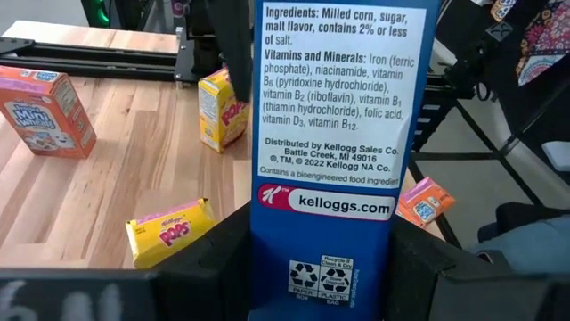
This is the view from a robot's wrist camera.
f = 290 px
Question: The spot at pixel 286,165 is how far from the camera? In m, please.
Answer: about 0.073m

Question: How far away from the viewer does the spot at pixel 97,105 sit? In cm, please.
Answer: about 49.9cm

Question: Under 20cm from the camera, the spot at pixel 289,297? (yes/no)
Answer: yes

